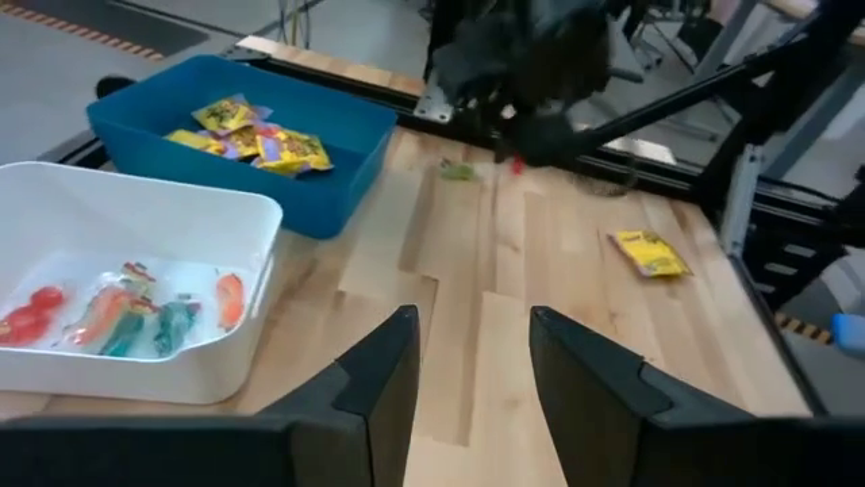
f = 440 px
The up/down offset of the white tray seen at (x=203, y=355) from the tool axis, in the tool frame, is 86 millimetres down.
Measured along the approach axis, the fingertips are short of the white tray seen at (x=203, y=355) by 114 millimetres.
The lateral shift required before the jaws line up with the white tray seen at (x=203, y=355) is 143 millimetres to the left.
